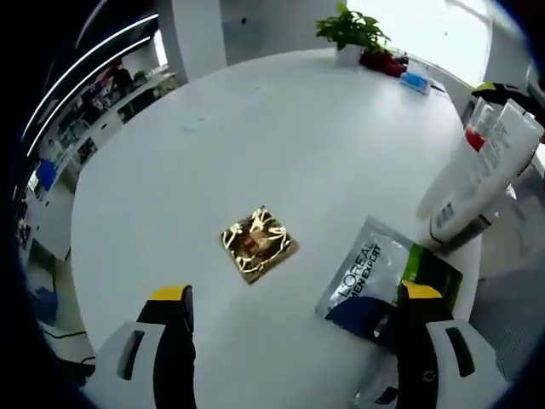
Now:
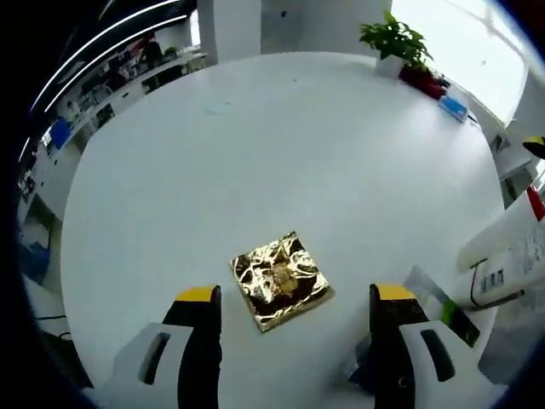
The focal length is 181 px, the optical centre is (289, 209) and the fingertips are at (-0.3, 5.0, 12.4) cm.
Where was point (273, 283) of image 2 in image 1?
[253, 245]
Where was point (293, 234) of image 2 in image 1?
[263, 208]
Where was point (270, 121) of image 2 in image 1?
[240, 127]
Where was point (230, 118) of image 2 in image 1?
[206, 130]
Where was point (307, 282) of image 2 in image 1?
[278, 240]
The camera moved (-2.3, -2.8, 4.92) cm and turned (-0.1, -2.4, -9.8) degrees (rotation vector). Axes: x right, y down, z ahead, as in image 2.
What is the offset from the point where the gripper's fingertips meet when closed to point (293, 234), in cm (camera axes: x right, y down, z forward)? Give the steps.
Match in image 1: (263, 208)
Lens distortion: small
Corrected for the turn = (263, 208) rotated by (0.1, 2.4, 9.8) degrees = (271, 204)
Disparity in y = 204 - 234 = -30 px
Pixels from centre = 204 - 209 = -5 px
Depth = (focal length * move down - pixels from centre * move ahead) / disparity = (181 * (-2.8) - (-5) * 4.92) / (-30) = (-506.8 - (-24.6)) / (-30) = -482.2 / (-30) = 16.1 cm
Right of the camera = (x - centre x) * depth / focal length = (293 - 289) * 16.1 / 181 = 0.4 cm
Down from the camera = (y - centre y) * depth / focal length = (234 - 209) * 16.1 / 181 = 2.2 cm
From the fingertips = (right, down, depth) - fingertips = (0.4, 2.2, 16.1) - (-0.3, 5.0, 12.4) = (0.7, -2.8, 3.7) cm
If I closed now, would that point be between the fingertips? no
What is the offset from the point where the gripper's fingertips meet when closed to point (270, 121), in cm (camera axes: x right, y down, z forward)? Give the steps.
Match in image 1: (240, 127)
Lens distortion: small
Corrected for the turn = (240, 127) rotated by (0.1, 2.4, 9.8) degrees = (262, 121)
Disparity in x = 262 - 270 = -8 px, too small to triangulate
Estimated depth: about 25.3 cm
Right of the camera: about -2.9 cm
Down from the camera: about -13.5 cm
From the fingertips = (right, down, depth) - fingertips = (-2.9, -13.5, 25.3) - (-0.3, 5.0, 12.4) = (-2.6, -18.5, 12.9) cm
If I closed now, would that point be between the fingertips? no
